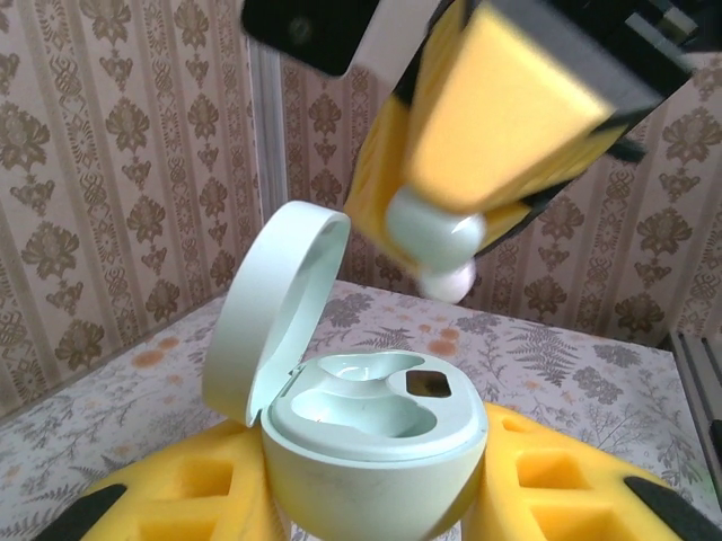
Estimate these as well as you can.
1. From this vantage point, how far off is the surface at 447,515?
0.064 m
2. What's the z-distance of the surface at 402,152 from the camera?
0.117 m
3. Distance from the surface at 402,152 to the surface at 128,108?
0.614 m
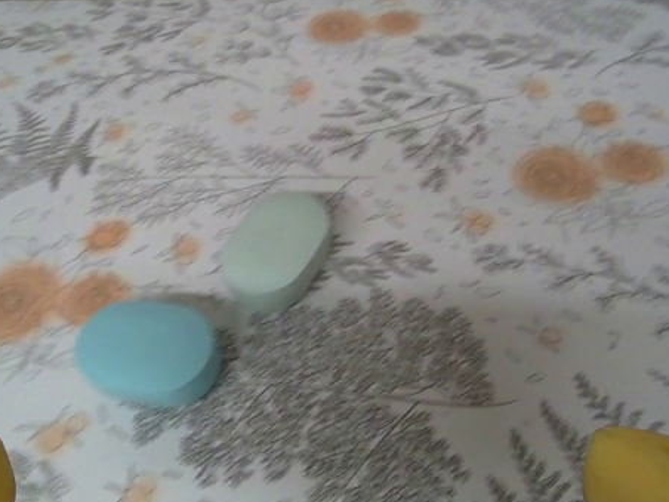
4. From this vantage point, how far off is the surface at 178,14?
0.415 m
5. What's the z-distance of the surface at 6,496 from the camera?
0.090 m
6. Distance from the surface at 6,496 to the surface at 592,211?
0.277 m
